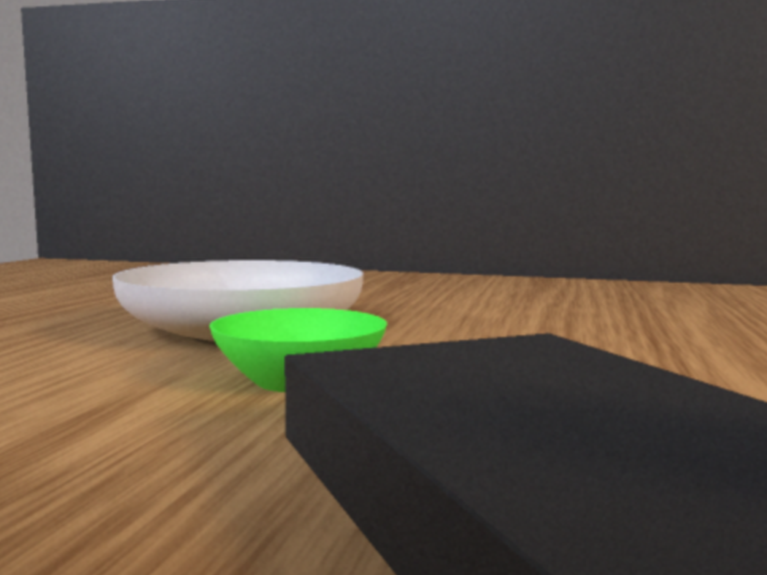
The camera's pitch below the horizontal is 8 deg.
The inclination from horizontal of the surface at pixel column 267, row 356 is 61 deg.
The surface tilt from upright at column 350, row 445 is 0 deg.
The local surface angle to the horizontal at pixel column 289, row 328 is 58 deg.
